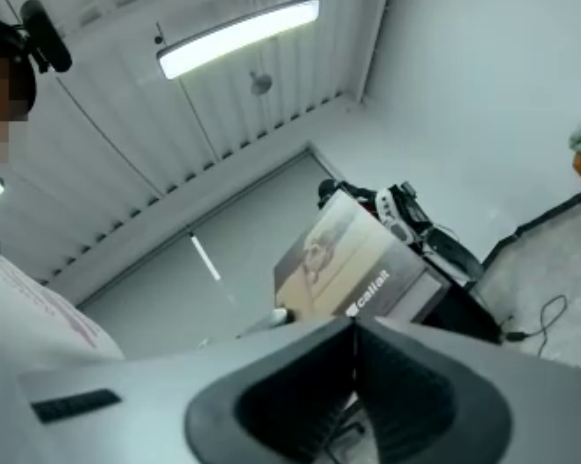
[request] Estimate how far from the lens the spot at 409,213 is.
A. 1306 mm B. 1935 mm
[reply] A. 1306 mm
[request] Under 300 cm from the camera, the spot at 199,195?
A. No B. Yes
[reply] B. Yes
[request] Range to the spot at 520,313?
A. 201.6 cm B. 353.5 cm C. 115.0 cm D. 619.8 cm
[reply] C. 115.0 cm
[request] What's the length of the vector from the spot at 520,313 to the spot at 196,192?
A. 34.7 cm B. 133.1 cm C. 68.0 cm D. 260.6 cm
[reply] D. 260.6 cm
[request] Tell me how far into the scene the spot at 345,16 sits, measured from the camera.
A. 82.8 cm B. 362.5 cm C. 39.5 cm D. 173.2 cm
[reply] D. 173.2 cm
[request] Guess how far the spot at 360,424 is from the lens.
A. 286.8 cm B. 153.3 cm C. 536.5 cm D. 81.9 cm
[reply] B. 153.3 cm
